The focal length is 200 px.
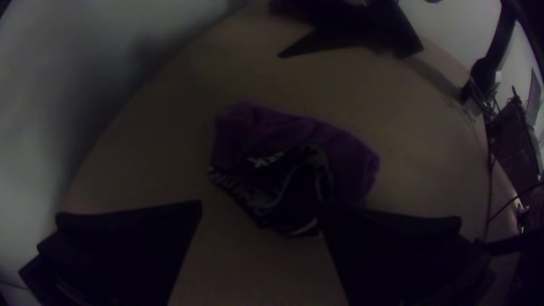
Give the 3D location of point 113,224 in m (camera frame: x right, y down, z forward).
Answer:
(-0.047, 0.022, 0.047)

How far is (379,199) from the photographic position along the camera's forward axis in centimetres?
21.6

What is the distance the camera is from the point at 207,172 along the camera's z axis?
26.2 cm

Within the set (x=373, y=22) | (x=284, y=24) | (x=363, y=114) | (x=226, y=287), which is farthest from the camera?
(x=284, y=24)

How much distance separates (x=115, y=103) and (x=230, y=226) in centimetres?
46.3

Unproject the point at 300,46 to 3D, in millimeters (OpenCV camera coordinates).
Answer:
(89, -232, 359)

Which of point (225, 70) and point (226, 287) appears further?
point (225, 70)

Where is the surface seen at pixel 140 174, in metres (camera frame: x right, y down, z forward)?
(-0.190, 0.028, 0.273)

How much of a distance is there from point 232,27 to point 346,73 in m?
0.317

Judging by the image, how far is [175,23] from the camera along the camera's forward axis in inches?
17.46

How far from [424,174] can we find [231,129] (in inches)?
11.37

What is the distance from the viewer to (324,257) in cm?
19.8

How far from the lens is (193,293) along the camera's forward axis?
193 mm

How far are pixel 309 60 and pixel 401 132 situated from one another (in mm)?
215

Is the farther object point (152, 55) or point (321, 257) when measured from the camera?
point (152, 55)

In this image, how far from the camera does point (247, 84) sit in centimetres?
32.2

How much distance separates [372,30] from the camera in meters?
0.339

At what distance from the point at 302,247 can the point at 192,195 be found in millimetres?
156

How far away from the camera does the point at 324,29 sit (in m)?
0.388

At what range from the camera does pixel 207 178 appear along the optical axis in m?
0.258

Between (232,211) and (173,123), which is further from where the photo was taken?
(173,123)

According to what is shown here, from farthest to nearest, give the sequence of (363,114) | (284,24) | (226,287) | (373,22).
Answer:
(284,24)
(373,22)
(363,114)
(226,287)

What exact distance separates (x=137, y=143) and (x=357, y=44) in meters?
0.503
